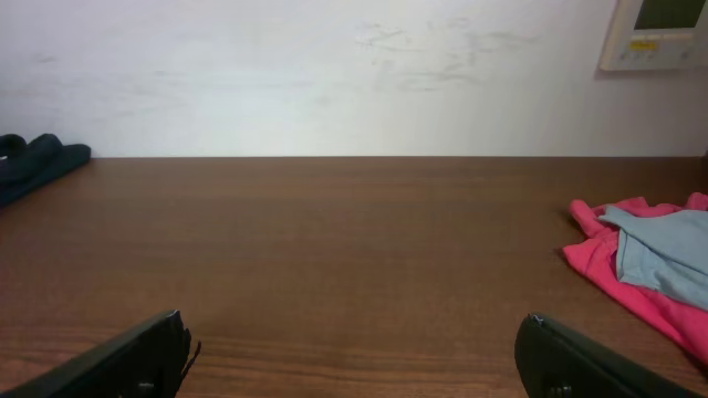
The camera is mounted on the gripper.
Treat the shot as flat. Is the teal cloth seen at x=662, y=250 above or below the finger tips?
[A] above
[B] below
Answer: A
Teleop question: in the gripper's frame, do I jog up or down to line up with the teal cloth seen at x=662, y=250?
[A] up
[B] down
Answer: B
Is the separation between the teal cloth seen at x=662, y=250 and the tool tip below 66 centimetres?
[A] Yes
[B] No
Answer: A
